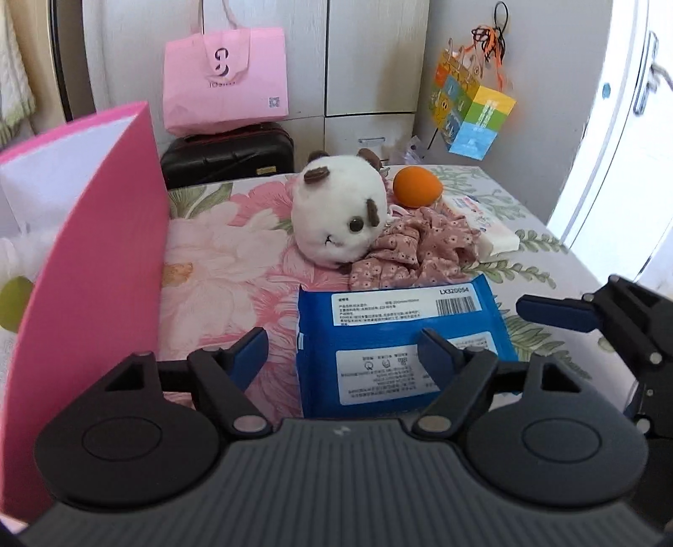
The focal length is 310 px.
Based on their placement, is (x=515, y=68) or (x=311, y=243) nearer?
(x=311, y=243)

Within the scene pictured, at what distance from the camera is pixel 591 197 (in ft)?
1.81

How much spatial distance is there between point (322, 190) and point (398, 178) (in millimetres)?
117

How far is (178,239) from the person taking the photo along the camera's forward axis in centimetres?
24.4

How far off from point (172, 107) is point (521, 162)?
84.3 centimetres

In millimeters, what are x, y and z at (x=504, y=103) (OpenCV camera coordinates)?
(370, -352, 572)

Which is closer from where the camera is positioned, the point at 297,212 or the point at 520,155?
the point at 297,212

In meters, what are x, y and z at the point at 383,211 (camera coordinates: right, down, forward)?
(0.030, -0.034, 0.214)

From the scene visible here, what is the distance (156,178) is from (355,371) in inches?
8.63

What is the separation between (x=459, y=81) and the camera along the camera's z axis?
2.078 ft

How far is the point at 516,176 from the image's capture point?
0.65 metres

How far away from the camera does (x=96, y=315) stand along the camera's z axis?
96mm

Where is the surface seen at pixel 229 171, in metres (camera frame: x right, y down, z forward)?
(-0.263, -0.213, 0.701)

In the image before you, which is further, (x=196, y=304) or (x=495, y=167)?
(x=495, y=167)

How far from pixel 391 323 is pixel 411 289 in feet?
0.09

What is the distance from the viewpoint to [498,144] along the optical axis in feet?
2.24

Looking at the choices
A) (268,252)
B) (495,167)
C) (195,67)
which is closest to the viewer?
(268,252)

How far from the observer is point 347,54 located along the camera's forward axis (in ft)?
2.63

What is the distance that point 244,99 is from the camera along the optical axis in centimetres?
66.7

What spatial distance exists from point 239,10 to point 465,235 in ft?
2.77

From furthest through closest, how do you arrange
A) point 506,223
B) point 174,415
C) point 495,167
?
point 495,167
point 506,223
point 174,415

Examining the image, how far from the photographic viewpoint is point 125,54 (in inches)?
21.91

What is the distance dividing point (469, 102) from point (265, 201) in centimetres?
56.7
